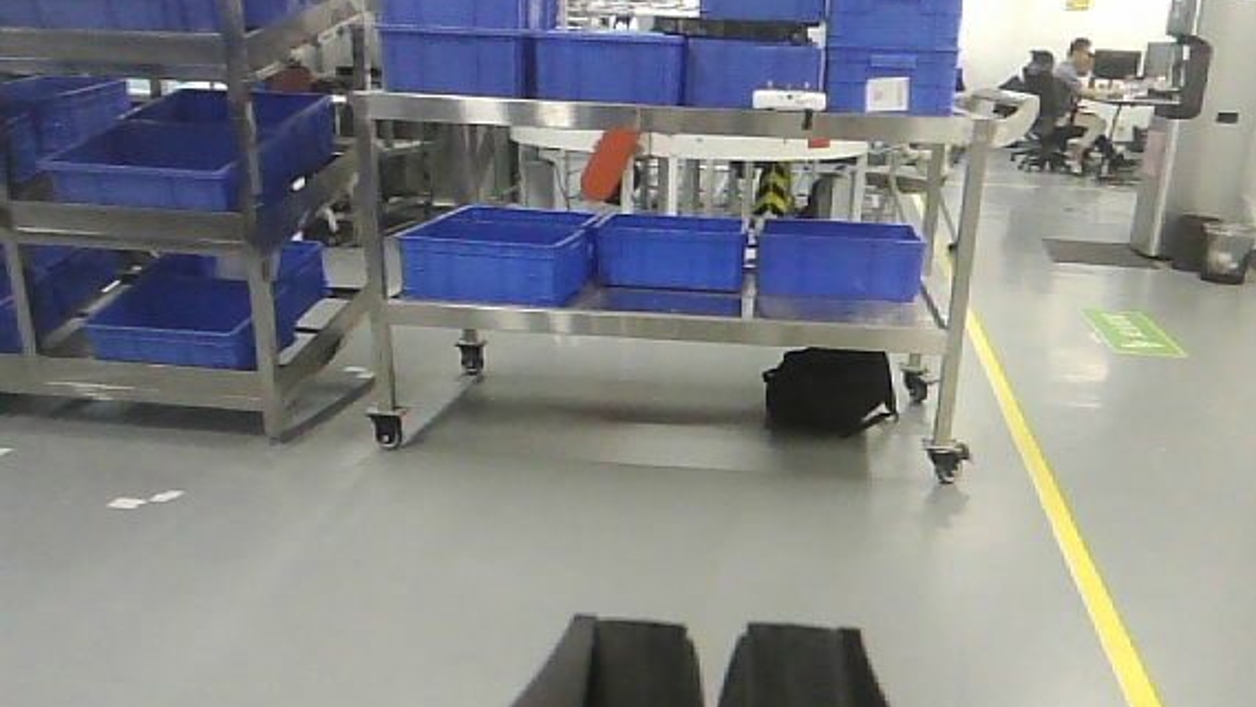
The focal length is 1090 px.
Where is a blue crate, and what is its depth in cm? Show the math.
Location: (811, 257)
Opposite edges: (758, 256), (921, 264)
Apparent size = √((921 − 758)² + (264 − 256)²) = 163 px
Real size ≈ 44.0 cm
Depth = focal length × real size ÷ apparent size = 1090 × 44.0 ÷ 163 = 294.2 cm
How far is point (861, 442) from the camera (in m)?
2.895
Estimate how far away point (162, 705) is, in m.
1.749
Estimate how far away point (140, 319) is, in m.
2.998
